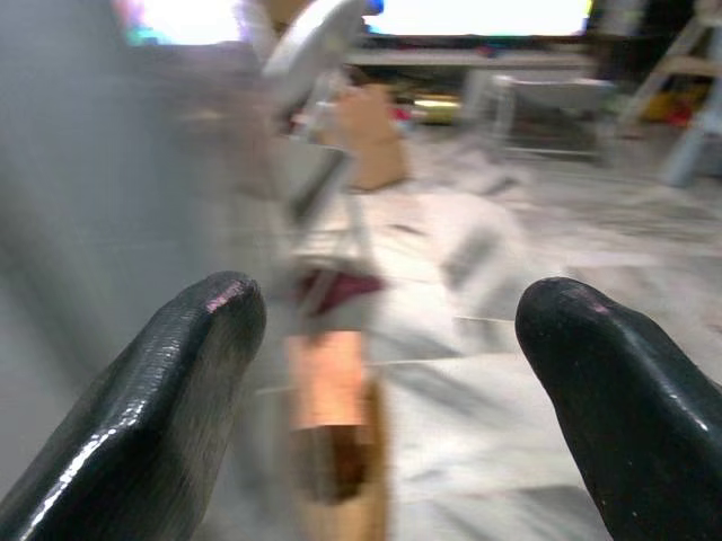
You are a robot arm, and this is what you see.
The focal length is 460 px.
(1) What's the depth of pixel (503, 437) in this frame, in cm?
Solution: 89.1
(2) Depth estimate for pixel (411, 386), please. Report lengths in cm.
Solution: 97.8
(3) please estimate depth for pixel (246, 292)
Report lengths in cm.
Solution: 9.2
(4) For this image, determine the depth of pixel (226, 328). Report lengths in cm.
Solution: 7.7
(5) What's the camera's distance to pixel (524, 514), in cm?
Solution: 79.8
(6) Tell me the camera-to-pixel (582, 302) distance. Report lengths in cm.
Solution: 8.2
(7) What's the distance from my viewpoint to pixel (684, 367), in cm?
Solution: 6.5
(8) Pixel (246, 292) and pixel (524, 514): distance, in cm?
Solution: 87.7
